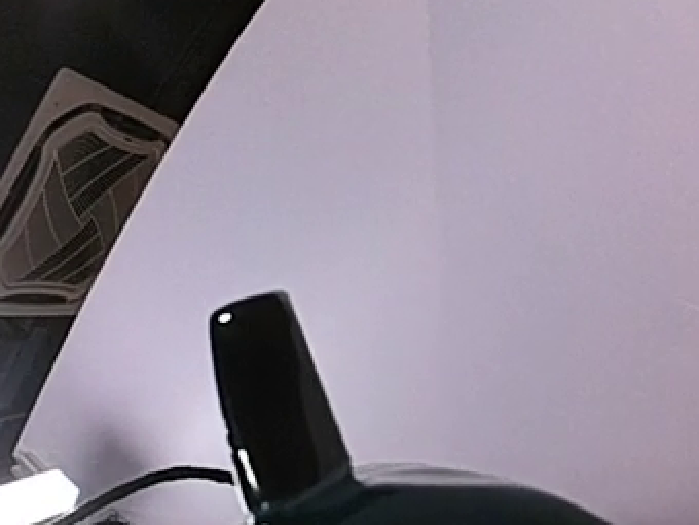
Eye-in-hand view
### distance from camera to the point at column 255, row 353?
91 millimetres

### Next, the distance between the point at column 449, row 493 and the point at column 552, row 375.
670 millimetres

### What's the length of the vector from the point at column 249, row 77 to the point at column 299, row 256?
234 millimetres

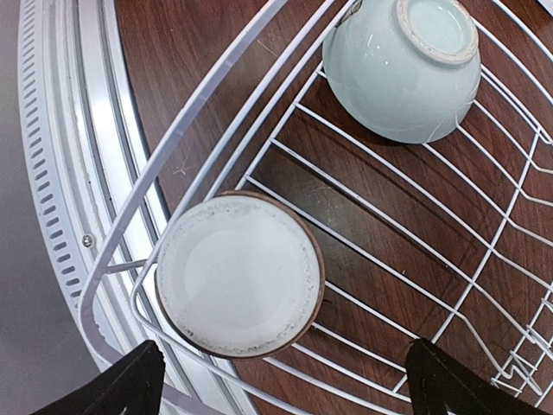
### distance from camera to the point at column 361, row 248?
212 millimetres

### Next, the distance between the point at column 369, row 236 and the point at column 332, row 322.
72 millimetres

### What's the length of the vector from the point at column 130, row 185 to the point at column 516, row 159?
343 millimetres

